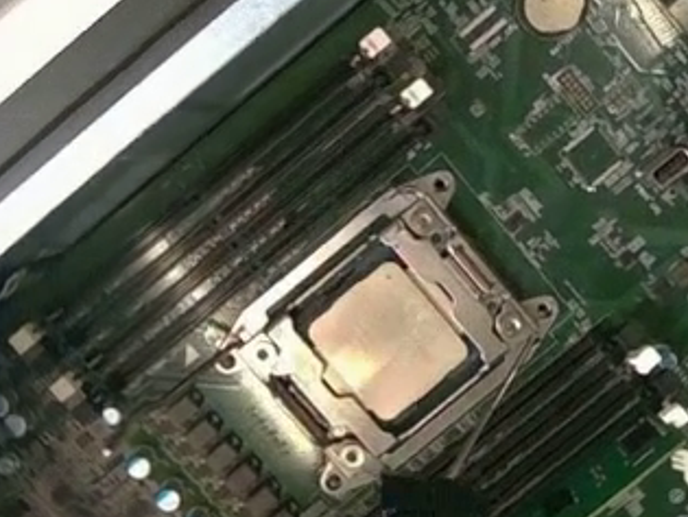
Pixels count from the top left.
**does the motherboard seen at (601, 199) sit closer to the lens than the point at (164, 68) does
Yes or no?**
no

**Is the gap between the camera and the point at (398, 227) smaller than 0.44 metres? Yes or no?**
yes

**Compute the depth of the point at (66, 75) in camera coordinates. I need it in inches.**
roughly 5.5 inches

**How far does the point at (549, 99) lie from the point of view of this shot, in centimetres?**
roughly 28.8 centimetres

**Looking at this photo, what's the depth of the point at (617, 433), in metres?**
roughly 0.299 metres

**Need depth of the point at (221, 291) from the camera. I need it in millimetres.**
roughly 297 millimetres

